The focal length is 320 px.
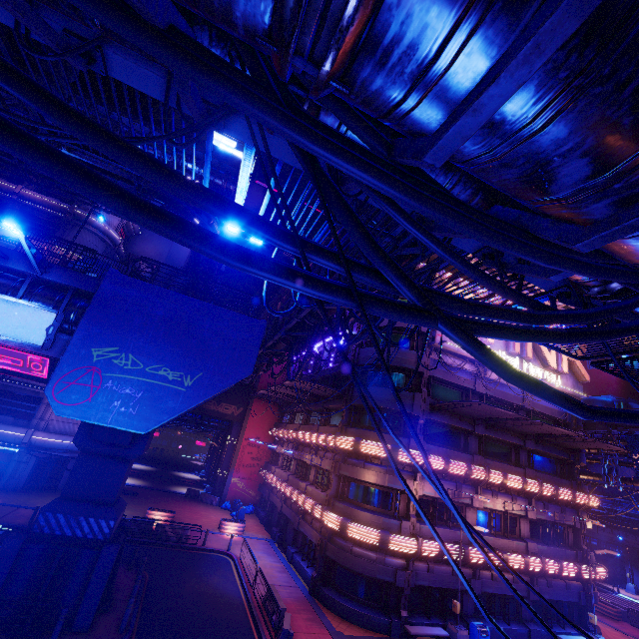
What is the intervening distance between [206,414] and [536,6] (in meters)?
46.3

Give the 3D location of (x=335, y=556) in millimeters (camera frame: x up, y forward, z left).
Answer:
(-14357, 19344, -997)

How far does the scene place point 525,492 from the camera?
22609mm

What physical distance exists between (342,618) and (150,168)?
2364 centimetres

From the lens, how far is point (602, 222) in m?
2.43

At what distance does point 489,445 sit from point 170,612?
72.8 feet

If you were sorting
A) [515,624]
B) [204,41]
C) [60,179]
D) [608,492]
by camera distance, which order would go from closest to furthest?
[60,179], [204,41], [515,624], [608,492]

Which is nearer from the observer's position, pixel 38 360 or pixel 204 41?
pixel 204 41

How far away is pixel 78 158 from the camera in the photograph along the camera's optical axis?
1956 centimetres

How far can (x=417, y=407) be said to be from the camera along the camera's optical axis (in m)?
21.4

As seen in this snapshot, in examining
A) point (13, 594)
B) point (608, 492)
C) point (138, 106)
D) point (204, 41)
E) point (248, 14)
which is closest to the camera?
point (248, 14)

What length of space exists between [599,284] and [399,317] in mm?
4113

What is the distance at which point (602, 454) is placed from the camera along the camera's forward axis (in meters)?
29.3

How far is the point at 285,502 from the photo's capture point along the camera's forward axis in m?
29.6

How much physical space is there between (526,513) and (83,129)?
3016 cm

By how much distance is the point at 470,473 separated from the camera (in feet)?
68.1

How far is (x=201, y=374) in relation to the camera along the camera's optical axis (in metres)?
14.2

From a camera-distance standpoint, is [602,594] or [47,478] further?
[602,594]

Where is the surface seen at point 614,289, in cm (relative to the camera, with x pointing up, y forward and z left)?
(42, 443, -409)

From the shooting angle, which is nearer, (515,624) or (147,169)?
(147,169)

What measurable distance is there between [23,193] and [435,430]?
4616 centimetres

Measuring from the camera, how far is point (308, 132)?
6.84 feet

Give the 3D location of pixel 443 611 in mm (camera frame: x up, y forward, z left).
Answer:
(-17624, 19281, -7502)
